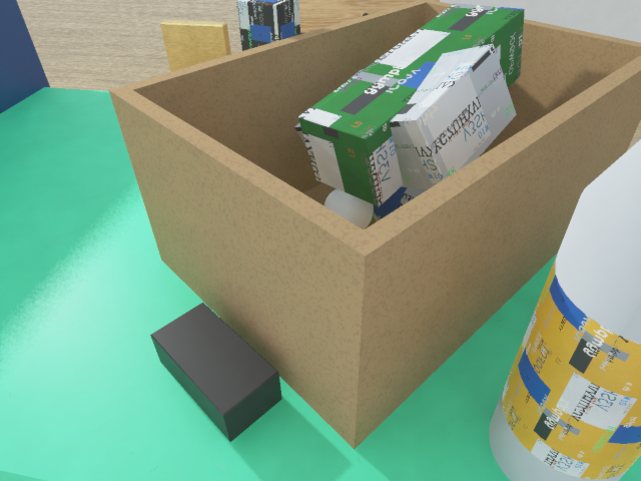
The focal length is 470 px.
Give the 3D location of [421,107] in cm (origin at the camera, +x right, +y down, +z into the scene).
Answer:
(7.0, -9.2, 33.0)

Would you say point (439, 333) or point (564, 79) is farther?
point (564, 79)

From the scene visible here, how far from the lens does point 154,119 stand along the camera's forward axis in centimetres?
31.2

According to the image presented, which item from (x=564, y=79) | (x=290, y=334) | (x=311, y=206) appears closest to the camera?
(x=311, y=206)

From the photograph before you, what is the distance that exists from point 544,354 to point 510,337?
15.4cm

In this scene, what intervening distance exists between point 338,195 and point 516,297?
0.181 metres

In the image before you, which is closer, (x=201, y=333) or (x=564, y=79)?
(x=201, y=333)

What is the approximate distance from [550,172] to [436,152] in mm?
79

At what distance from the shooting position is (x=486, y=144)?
14.35 inches

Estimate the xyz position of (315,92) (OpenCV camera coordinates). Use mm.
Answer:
(-5, -150, 482)

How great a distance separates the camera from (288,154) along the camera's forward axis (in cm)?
49.7

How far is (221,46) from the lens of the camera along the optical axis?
1.511 metres

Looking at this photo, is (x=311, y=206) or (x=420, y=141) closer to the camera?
(x=311, y=206)

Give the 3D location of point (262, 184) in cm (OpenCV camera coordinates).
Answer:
(-3.0, -2.9, 24.9)

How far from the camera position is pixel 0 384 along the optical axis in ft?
1.166

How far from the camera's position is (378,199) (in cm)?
36.7

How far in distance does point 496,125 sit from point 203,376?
11.22 inches

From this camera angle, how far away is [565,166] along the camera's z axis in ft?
1.134

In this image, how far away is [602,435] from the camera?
0.754ft

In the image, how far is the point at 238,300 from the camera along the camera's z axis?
1.141ft

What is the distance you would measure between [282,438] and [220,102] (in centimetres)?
27.5

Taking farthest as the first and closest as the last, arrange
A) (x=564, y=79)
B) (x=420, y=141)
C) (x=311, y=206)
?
1. (x=564, y=79)
2. (x=420, y=141)
3. (x=311, y=206)

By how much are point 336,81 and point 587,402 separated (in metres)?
0.380
